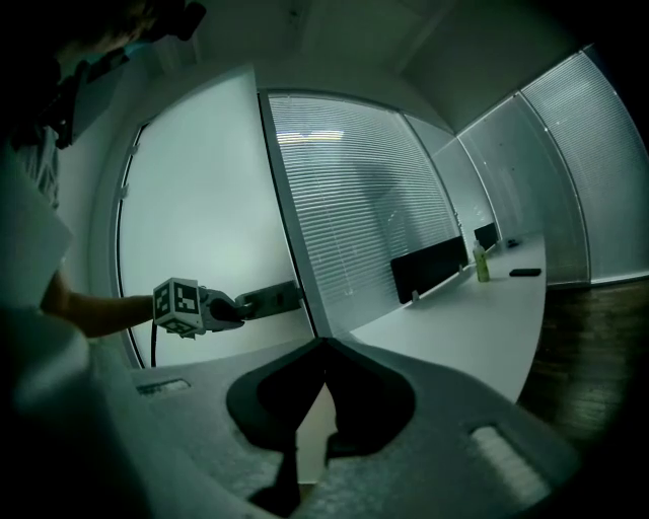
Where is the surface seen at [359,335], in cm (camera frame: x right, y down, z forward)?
(13.6, 30.8, 58.4)

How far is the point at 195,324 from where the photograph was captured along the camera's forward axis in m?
0.197

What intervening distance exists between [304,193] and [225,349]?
2.492 ft

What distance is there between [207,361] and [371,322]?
0.732 meters

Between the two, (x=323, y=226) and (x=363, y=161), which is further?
(x=363, y=161)

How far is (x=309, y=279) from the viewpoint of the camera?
613 mm

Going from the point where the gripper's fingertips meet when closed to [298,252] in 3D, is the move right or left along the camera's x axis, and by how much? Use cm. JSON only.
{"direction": "left", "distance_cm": 10.6}

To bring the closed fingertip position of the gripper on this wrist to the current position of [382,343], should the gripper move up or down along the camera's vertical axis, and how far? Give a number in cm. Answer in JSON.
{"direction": "down", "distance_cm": 23.3}

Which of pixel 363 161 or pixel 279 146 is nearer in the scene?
pixel 279 146

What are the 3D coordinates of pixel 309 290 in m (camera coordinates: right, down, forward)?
(-0.067, 0.122, 0.607)

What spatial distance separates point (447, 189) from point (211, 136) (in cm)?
169.9

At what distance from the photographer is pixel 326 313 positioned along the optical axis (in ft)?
2.040

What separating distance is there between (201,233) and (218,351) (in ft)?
1.601

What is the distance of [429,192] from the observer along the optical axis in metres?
0.953

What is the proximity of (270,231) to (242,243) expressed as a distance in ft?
0.404

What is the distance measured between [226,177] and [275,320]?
0.671 m

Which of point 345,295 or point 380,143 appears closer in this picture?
point 345,295

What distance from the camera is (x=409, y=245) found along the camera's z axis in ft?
2.673

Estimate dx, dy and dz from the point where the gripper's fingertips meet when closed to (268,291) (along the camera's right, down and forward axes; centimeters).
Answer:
(-13.6, 2.4, 25.3)

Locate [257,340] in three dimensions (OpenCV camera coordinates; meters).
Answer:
(-0.279, 0.323, 0.546)

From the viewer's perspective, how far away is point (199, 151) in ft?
1.778

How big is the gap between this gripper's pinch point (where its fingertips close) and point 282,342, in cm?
57.4

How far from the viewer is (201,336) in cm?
48.0

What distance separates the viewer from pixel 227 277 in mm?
543

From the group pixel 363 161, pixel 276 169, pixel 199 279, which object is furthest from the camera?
pixel 363 161

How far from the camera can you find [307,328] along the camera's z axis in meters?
0.613

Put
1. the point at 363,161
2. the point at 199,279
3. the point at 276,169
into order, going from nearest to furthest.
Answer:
the point at 199,279
the point at 276,169
the point at 363,161
